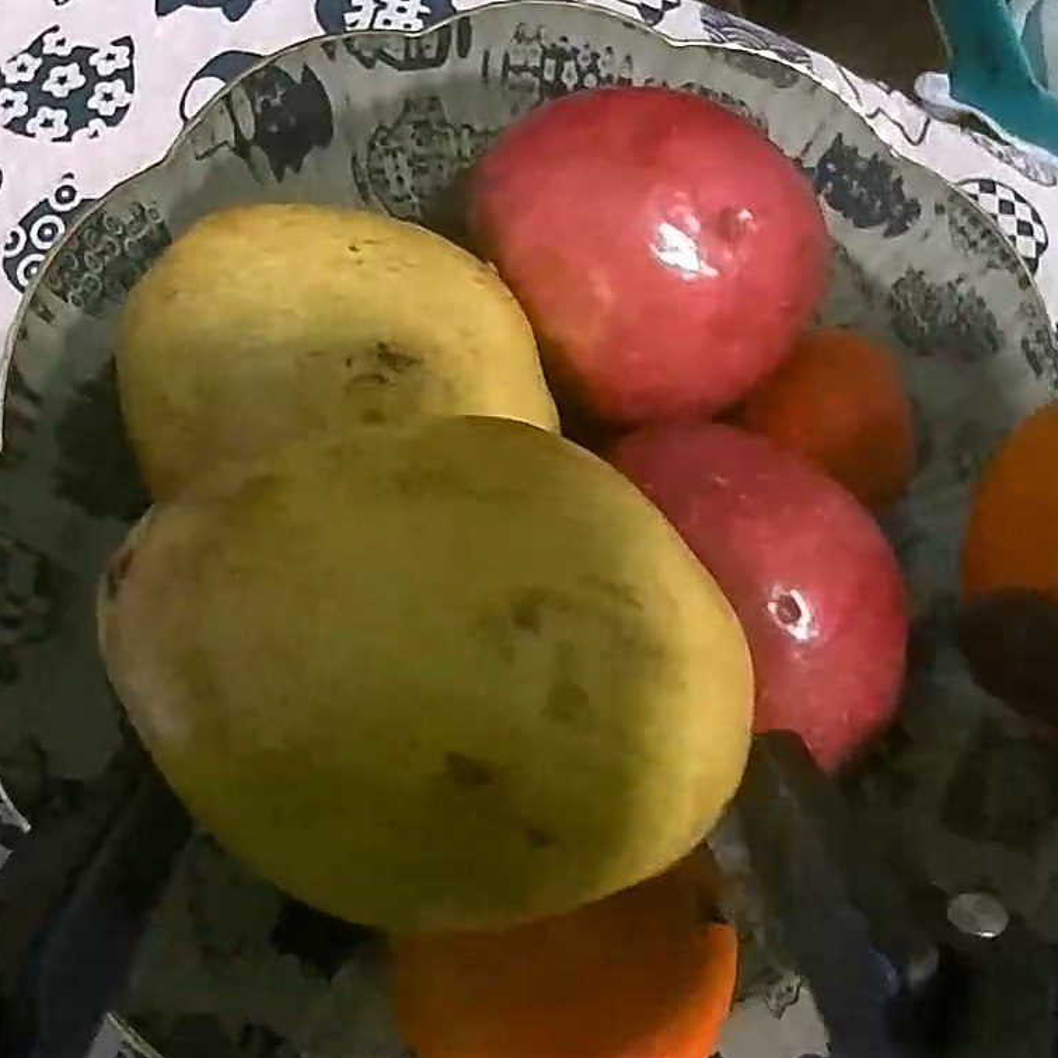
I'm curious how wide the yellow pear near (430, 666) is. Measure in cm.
6.0 cm
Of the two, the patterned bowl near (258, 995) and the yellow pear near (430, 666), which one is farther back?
the patterned bowl
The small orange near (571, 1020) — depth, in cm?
10.8 cm
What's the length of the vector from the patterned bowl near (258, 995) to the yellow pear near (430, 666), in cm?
10.7 cm
